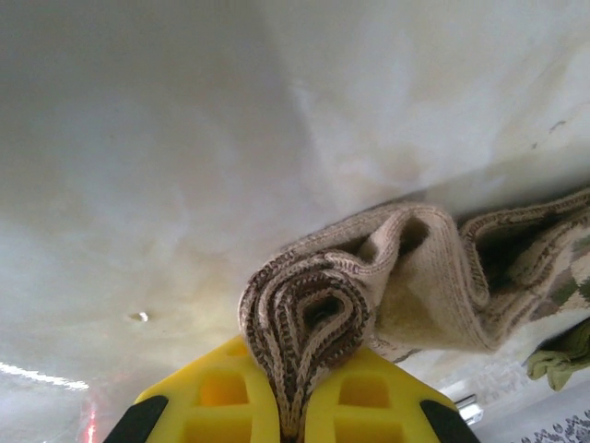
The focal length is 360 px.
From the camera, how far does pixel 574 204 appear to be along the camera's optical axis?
10.2 cm

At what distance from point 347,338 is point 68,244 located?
5.7cm

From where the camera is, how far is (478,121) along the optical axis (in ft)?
0.241

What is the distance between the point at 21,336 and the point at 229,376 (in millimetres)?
46

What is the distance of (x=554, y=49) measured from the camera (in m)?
0.066

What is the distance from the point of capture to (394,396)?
6.4 centimetres

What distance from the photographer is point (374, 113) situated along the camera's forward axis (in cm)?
6.4

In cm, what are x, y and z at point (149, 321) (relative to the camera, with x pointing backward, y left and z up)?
(-8.8, 3.4, -2.4)

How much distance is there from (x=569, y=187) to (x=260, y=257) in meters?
0.094

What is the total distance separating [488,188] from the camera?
0.302ft

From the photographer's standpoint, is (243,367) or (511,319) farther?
(511,319)

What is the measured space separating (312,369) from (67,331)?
56mm

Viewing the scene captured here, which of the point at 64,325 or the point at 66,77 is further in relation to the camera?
the point at 64,325

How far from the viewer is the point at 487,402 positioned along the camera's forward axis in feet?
1.356

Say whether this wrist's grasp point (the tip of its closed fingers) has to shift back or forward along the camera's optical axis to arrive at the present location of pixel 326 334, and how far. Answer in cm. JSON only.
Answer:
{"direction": "back", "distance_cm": 1.7}

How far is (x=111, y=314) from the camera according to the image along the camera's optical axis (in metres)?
0.081

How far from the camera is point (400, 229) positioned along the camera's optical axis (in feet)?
0.269

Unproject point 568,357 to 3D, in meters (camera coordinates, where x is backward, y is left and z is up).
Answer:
(-0.246, -0.191, -0.091)

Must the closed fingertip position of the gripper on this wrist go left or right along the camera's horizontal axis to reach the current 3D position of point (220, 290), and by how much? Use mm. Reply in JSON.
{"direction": "left", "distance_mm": 17}

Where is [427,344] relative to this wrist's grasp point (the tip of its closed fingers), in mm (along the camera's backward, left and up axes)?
(-5, -37, 1)

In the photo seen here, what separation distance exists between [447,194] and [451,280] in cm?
2.1

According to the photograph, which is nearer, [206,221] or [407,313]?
[206,221]

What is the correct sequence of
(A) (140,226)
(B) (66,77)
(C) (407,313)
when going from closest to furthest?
(B) (66,77) < (A) (140,226) < (C) (407,313)

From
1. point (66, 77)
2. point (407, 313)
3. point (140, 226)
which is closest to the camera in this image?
point (66, 77)

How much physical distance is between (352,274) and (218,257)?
3.0cm

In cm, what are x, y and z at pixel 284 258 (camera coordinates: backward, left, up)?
(-8.3, 0.1, -0.8)

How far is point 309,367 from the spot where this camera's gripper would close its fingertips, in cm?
2.2
